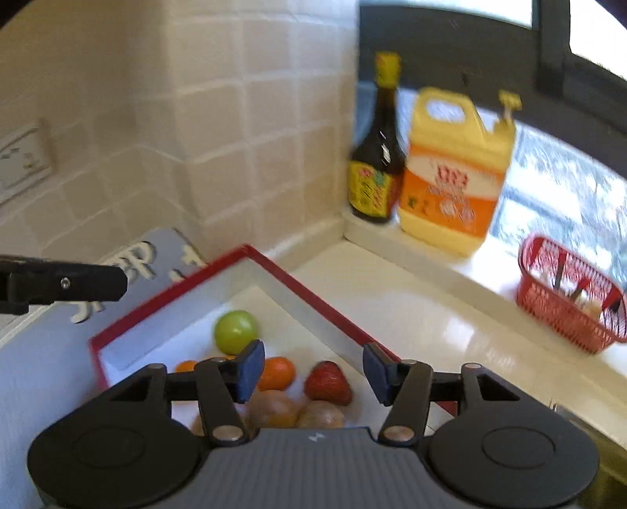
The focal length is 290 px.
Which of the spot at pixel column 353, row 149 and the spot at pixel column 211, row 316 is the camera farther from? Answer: spot at pixel column 353, row 149
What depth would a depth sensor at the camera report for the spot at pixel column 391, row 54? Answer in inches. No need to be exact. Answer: 11
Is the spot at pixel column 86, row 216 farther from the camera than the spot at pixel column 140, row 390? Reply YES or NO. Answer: YES
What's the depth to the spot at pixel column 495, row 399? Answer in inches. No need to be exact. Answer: 3
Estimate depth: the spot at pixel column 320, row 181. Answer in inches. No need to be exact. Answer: 16
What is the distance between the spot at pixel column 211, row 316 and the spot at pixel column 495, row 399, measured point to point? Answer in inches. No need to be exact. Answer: 12
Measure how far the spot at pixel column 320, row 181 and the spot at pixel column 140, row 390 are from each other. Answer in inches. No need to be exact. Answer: 15
